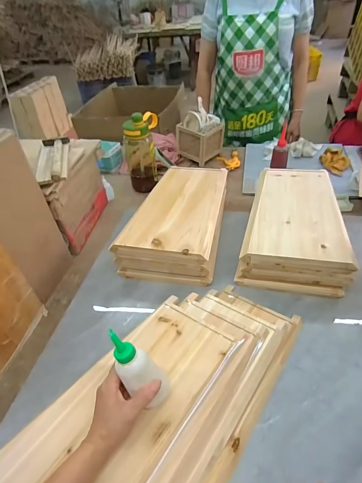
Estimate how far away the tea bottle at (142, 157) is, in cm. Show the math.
Edge pixels: (140, 113), (140, 193)
Physical size ≈ 29.1 cm
Size in the image = 193 − 113 = 80 px
Focal length ≈ 300 px
Distance = focal length × physical size ÷ size in the image = 300 × 29.1 ÷ 80 = 109.1 cm
